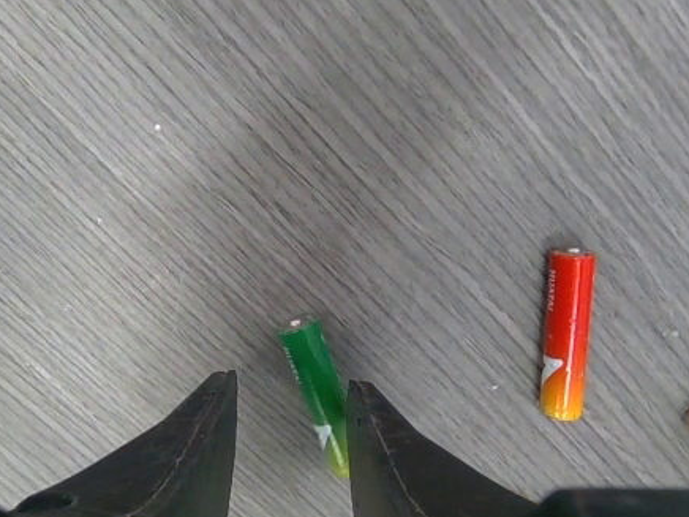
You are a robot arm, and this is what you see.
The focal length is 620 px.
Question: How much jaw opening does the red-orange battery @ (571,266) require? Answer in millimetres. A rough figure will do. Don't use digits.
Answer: Ten millimetres

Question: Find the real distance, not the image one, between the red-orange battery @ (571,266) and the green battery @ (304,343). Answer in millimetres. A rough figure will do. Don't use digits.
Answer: Sixty-six millimetres

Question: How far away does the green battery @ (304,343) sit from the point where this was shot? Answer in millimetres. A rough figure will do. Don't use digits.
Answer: One hundred fifty millimetres

